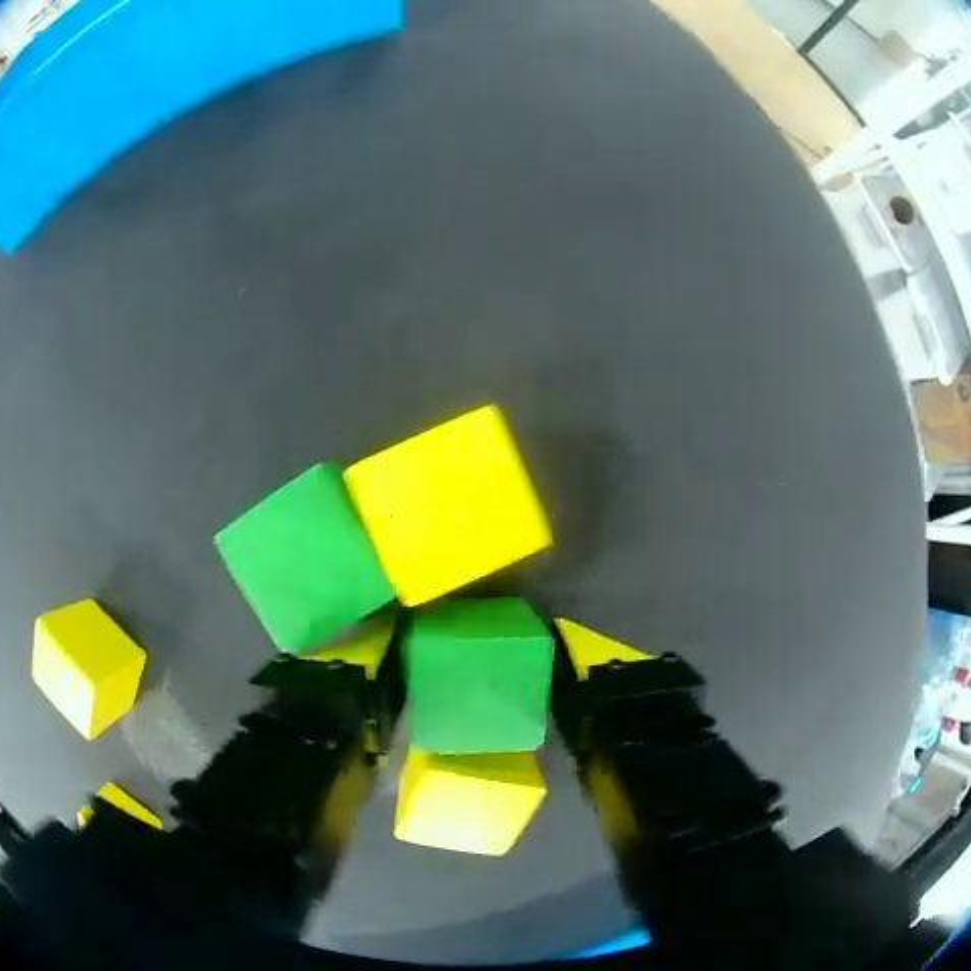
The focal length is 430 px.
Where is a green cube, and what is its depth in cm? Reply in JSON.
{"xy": [476, 678], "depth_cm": 8.2}
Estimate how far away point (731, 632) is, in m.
0.11
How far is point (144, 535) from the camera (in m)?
0.10
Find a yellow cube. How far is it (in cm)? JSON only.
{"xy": [450, 504], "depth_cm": 7.8}
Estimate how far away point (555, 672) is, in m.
0.09
